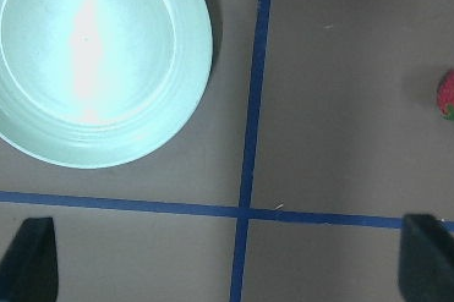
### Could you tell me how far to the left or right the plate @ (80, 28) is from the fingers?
10.1 cm left

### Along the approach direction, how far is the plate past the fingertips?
Approximately 29.6 cm

